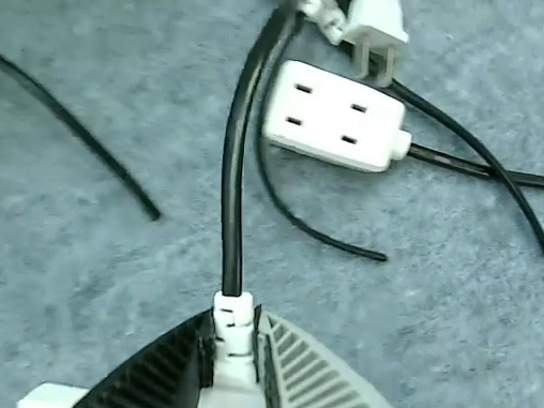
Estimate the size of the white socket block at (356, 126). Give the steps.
Physical size ≈ 5.8 cm
Edges: (270, 97), (409, 145)
Size in the image = √((409 − 270)² + (145 − 97)²) = 147 px
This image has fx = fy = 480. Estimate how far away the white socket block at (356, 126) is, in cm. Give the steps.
Distance = focal length × physical size / size in the image = 480 × 5.8 / 147 = 18.9 cm
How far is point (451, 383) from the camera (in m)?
0.224
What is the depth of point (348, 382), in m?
0.100
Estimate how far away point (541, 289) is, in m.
0.217
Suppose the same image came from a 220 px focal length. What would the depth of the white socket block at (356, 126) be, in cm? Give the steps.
Distance = focal length × physical size / size in the image = 220 × 5.8 / 147 = 8.7 cm
